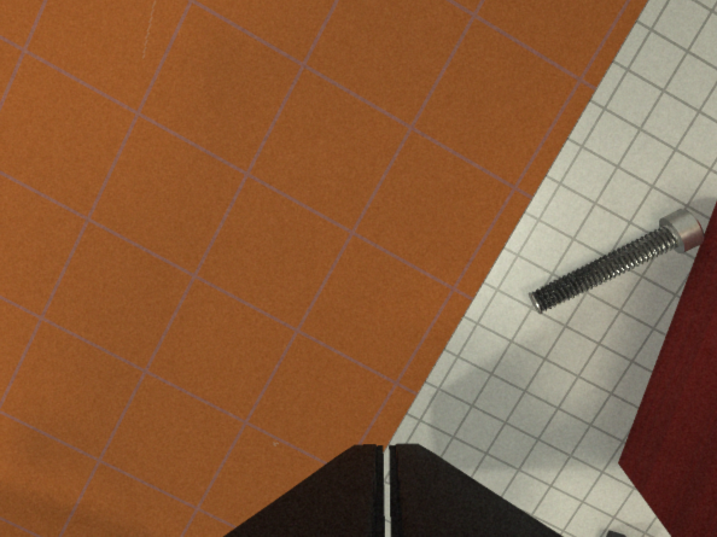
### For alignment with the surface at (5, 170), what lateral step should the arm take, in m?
For the surface at (5, 170): 0.075 meters to the left.

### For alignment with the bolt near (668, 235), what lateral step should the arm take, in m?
For the bolt near (668, 235): 0.053 meters to the right.

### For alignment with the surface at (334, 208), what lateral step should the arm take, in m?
For the surface at (334, 208): 0.010 meters to the left.

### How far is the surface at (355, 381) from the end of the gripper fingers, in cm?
About 2.1 centimeters from the surface at (355, 381).

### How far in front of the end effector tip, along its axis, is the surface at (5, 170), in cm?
Roughly 1.2 centimeters.

